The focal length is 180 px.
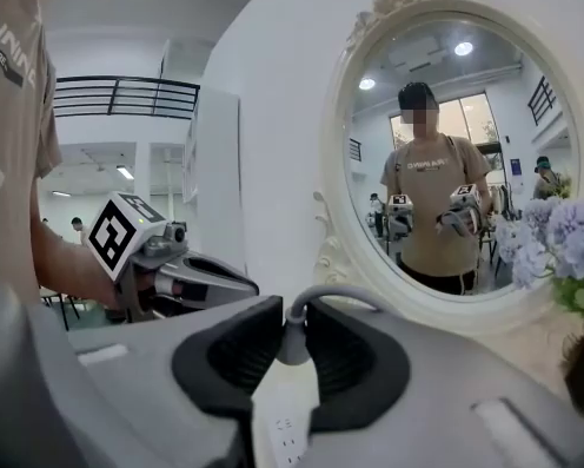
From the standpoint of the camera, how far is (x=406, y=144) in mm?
287

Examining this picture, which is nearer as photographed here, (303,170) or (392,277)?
(392,277)

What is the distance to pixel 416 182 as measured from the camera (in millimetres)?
290

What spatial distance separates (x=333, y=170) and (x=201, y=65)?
181.28 inches

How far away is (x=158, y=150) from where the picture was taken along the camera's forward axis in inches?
99.31

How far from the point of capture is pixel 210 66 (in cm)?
182.0

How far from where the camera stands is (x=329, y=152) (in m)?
0.39

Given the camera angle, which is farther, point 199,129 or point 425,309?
point 199,129

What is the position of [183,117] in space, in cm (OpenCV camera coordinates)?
(-195.4, -199.2, 244.7)

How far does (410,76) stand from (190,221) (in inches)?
67.15

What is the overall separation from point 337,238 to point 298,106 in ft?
1.44

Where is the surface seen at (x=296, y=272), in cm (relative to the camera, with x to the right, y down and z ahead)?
(1.4, 13.8, 63.0)

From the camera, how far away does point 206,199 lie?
91.2cm

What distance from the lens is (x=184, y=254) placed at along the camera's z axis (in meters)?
0.21

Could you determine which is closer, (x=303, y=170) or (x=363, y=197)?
(x=363, y=197)

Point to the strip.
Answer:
[274, 439]

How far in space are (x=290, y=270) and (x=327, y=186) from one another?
0.37 m

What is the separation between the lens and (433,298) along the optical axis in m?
0.27
